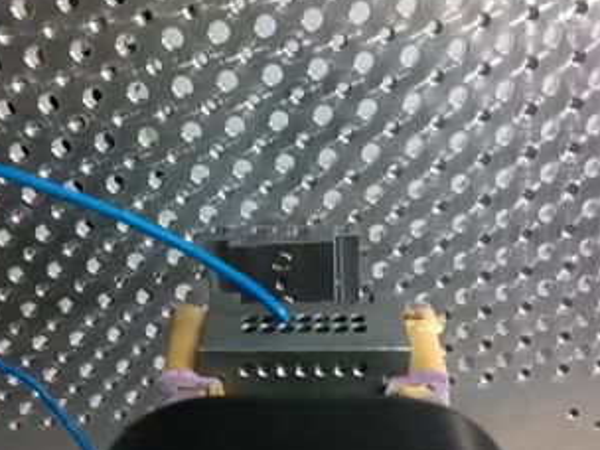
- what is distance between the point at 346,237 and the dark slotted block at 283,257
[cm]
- 1.9 cm
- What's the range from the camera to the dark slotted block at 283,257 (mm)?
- 164 mm
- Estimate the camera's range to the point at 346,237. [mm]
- 169 mm
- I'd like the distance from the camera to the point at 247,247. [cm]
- 16.1 cm
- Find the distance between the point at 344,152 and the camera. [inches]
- 10.7 in
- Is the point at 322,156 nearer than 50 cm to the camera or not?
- yes
